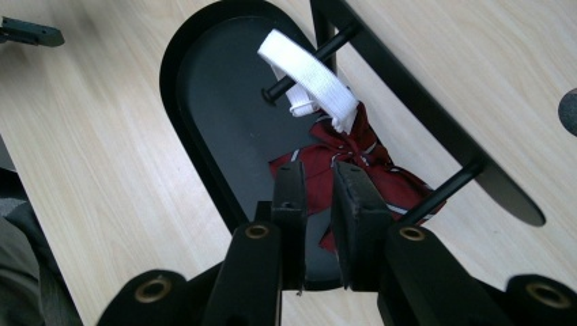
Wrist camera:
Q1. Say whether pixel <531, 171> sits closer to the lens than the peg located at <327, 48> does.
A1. nope

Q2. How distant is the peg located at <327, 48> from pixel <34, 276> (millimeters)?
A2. about 496 millimeters

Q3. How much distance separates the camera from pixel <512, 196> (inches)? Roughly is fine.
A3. about 4 inches

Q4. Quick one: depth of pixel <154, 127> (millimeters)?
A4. about 325 millimeters

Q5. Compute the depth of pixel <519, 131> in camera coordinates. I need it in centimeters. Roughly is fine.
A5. about 27 centimeters

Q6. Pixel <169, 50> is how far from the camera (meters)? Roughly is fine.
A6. about 0.31 meters

